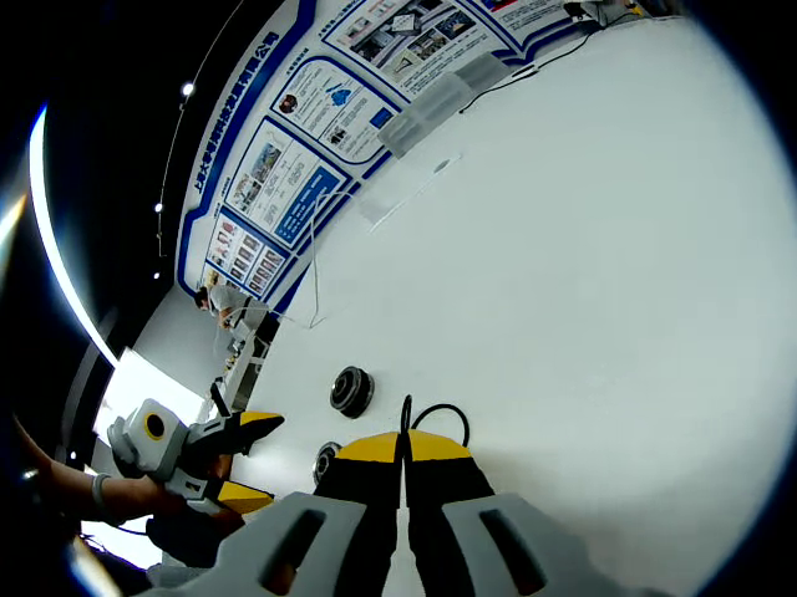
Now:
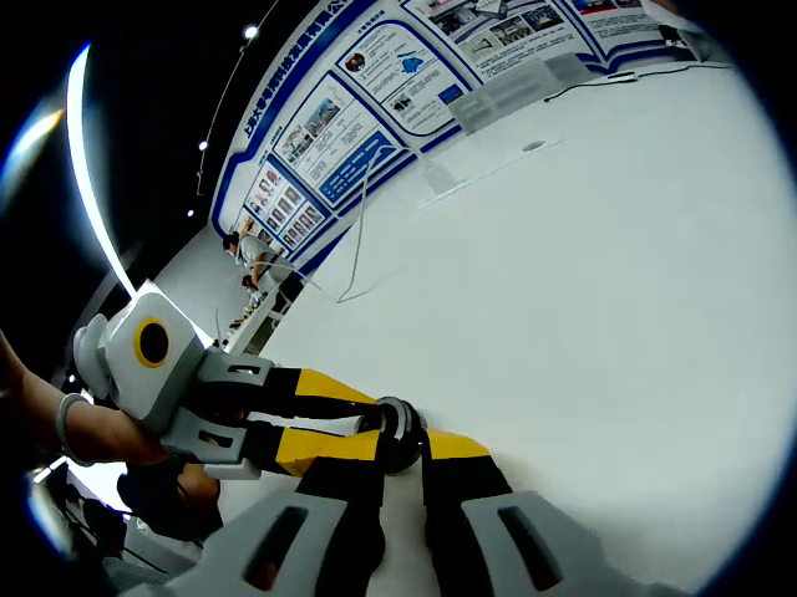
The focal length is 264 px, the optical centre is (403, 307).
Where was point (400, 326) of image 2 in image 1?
[354, 329]
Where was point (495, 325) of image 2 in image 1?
[407, 309]
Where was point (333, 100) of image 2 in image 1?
[273, 144]
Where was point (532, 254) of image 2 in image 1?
[430, 257]
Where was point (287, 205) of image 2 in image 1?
[247, 253]
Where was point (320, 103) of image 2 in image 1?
[262, 149]
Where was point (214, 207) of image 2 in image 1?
[178, 266]
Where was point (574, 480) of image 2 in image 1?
[455, 381]
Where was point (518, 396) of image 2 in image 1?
[421, 345]
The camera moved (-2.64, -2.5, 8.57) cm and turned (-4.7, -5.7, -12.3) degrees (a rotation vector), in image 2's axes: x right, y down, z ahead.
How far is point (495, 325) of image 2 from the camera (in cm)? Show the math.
In image 1: (407, 309)
Lens distortion: small
With the camera's turn undone = (407, 309) rotated by (4.7, 5.7, 12.3) degrees = (435, 291)
Parallax in x = 435 − 495 = -60 px
Pixels from centre = 435 − 403 = 32 px
Depth = (focal length × move right − pixels from centre × move ahead) / parallax = (264 × (-2.64) − 32 × 8.57) / (-60) = (-696.96 − 274.24) / (-60) = -971.2 / (-60) = 16.2 cm
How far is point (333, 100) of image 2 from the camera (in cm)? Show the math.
In image 1: (273, 144)
Lens distortion: too large to triangulate
Depth ≈ 167.3 cm
